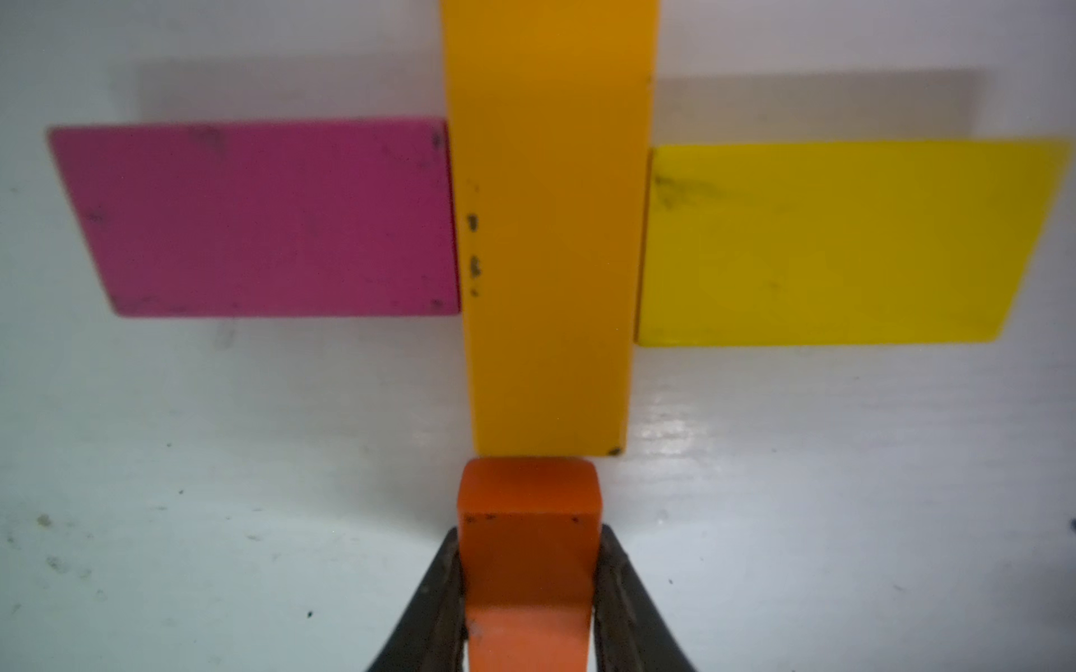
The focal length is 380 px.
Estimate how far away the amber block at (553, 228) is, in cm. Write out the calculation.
True size ≈ 2.9 cm
Edge pixels: (457, 228), (643, 228)
Size in the image = 643 - 457 = 186 px
Depth = focal length * true size / size in the image = 380 * 2.9 / 186 = 5.9 cm
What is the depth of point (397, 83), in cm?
6.4
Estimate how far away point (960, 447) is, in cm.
8.5
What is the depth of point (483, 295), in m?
0.06
